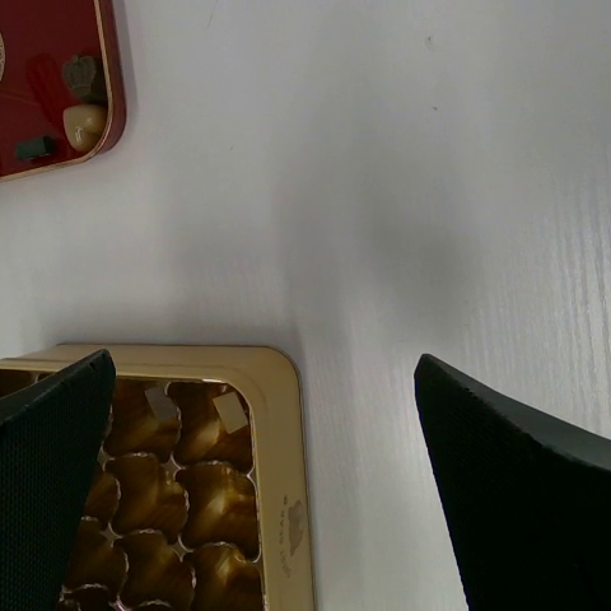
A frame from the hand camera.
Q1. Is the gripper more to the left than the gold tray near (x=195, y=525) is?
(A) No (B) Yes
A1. A

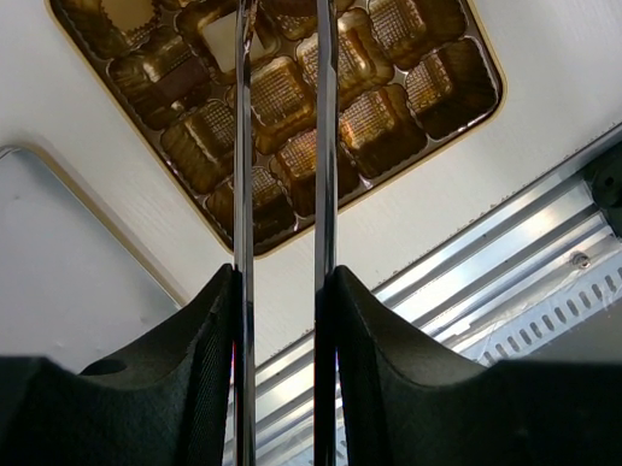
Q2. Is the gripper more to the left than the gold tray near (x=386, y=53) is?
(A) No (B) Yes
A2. B

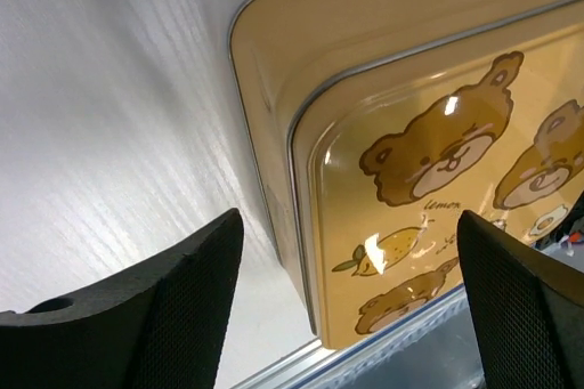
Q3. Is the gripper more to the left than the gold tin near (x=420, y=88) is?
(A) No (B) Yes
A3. B

